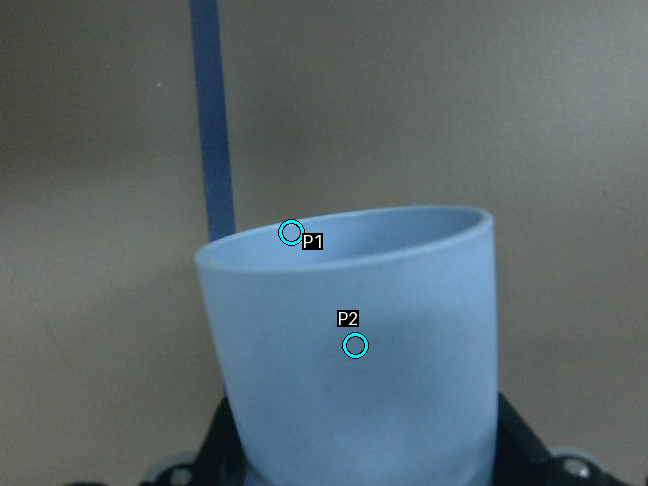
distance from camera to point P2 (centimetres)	11.5
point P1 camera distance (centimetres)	16.9
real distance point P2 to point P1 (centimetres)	6.5
